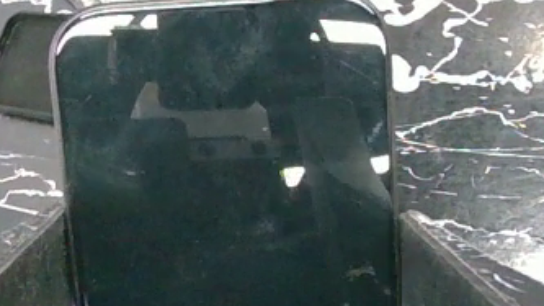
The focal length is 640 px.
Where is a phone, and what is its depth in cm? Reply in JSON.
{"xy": [224, 121], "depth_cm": 12.7}
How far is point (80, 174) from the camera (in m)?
0.127
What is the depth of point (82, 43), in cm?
12.5
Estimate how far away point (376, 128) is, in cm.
12.8
